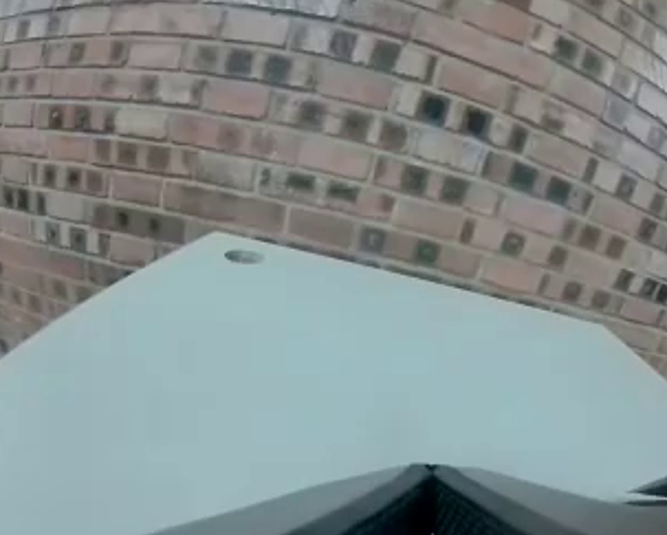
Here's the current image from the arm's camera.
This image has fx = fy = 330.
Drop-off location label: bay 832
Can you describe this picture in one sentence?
A pale, flat surface with a round hole near one corner sits in front of a brick wall, with dark gripper parts at the bottom edge.
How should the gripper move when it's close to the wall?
Slowly, without scraping the bricks.
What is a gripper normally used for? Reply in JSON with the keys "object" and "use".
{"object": "gripper", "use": "grasping and holding objects"}
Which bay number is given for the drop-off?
Bay 832
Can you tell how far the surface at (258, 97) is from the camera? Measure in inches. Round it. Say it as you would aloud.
Twenty-one inches.
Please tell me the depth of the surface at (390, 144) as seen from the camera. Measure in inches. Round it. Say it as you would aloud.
Twenty-one inches.
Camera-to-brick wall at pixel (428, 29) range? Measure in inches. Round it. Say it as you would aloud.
Eighteen inches.
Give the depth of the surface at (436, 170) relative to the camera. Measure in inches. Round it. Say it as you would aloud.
Twenty-one inches.
